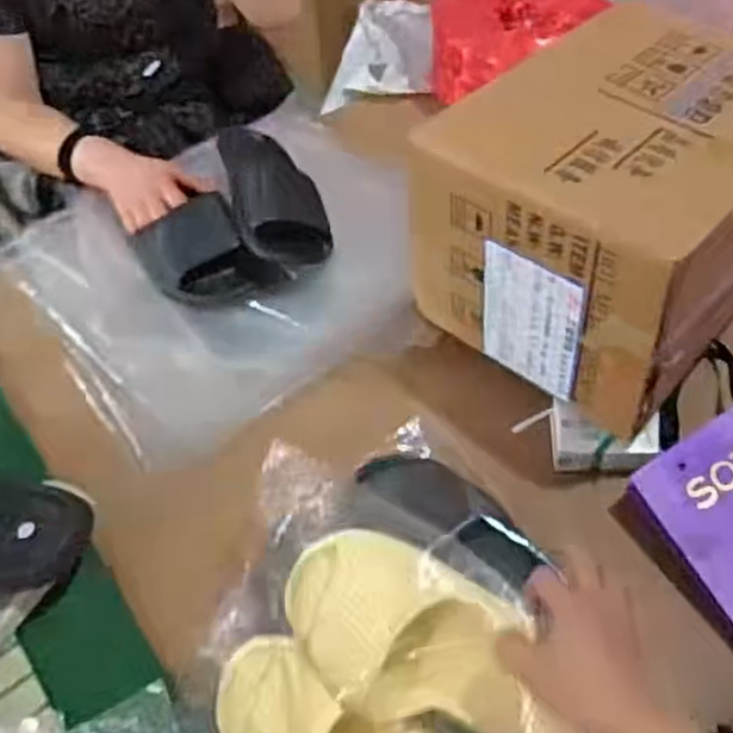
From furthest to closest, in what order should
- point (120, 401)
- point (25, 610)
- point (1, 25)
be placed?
1. point (1, 25)
2. point (120, 401)
3. point (25, 610)

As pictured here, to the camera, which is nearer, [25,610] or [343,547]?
[343,547]

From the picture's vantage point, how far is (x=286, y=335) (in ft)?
2.883

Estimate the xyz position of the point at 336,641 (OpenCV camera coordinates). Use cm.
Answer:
(-1.5, 18.9, 60.7)

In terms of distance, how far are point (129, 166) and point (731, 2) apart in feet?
5.999

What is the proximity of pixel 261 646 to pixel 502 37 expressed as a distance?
2.604 feet

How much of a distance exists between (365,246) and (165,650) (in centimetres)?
58.7

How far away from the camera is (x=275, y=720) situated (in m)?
0.639

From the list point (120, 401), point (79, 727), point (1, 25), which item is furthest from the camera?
point (1, 25)

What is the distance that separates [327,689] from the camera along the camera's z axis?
60.9 centimetres

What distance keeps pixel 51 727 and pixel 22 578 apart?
0.132 m

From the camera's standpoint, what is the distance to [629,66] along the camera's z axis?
0.734 m

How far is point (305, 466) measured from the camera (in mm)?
667

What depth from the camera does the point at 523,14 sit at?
103.1 centimetres

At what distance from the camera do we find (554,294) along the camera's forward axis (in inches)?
27.24

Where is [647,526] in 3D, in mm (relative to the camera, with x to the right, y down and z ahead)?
(259, 144, 728)

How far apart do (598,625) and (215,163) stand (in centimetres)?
69.0

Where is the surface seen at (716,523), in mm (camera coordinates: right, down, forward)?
(315, 139, 702)

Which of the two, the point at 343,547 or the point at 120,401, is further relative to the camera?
the point at 120,401

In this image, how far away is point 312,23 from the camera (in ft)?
5.799

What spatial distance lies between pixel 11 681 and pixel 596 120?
0.660 m

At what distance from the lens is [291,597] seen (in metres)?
0.654
